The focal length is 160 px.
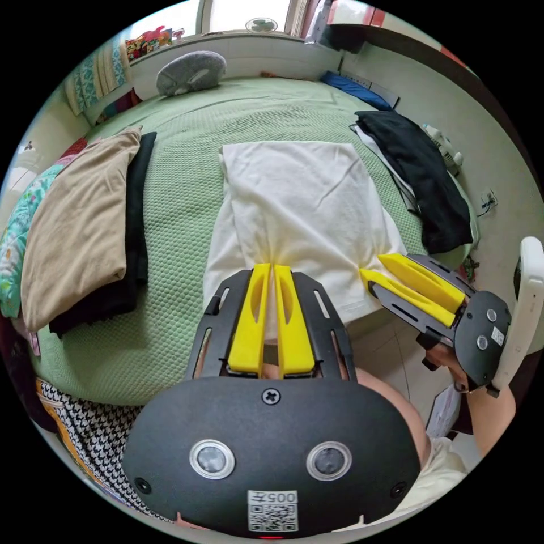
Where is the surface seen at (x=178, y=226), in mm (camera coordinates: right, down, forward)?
(-144, -73, 208)

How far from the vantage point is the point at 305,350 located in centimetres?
6.9

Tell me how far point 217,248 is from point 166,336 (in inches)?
5.43

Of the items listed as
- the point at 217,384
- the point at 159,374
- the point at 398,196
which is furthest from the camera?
the point at 398,196

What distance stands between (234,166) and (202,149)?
116 mm

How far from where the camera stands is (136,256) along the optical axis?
0.174 m

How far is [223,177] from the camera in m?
0.234

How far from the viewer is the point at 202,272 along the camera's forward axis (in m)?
0.196

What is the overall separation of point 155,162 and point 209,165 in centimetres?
13.7

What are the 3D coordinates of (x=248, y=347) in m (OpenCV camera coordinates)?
(-0.012, 0.033, 0.069)

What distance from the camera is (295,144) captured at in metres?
0.242

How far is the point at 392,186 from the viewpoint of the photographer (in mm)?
269

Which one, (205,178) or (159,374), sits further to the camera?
(205,178)

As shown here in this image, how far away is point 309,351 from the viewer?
68 mm

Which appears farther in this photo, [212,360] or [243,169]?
[243,169]

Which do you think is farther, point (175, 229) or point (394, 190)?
point (394, 190)

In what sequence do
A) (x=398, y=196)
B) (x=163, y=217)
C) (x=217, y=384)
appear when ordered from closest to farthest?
(x=217, y=384) → (x=163, y=217) → (x=398, y=196)

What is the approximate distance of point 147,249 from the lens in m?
0.196

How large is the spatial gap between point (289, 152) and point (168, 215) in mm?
234

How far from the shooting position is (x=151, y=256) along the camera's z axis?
0.195 meters

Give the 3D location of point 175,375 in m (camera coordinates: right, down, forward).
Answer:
(-0.136, 0.137, 0.167)

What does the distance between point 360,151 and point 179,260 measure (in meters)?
0.452

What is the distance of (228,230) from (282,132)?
30.2 cm
